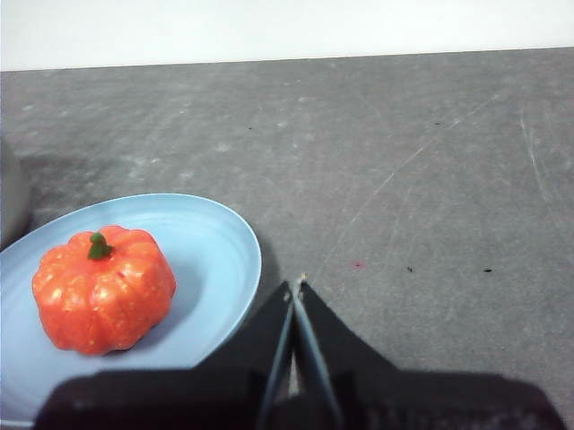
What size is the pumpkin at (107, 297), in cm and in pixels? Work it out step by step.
Actual size ~ 7.9 cm
Edge pixels: (88, 231), (122, 349)
Size in pixels = sqrt((122 - 88)**2 + (349 - 231)**2) = 123 px
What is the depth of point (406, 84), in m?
0.584
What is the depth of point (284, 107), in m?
0.553
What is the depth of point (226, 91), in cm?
61.4
